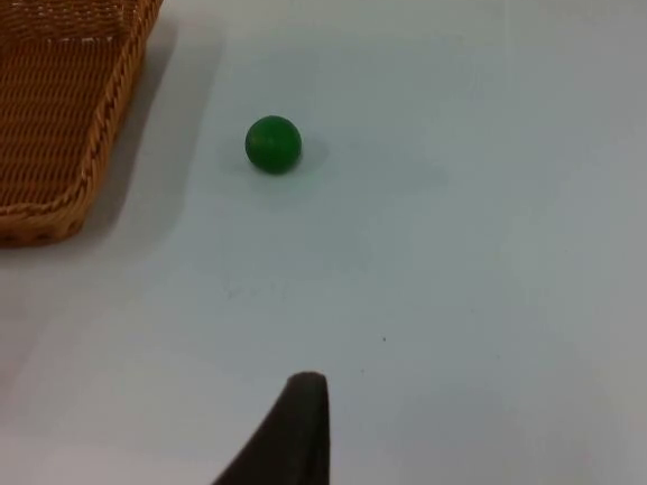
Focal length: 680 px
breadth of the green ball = 4.3 centimeters
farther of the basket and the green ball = the basket
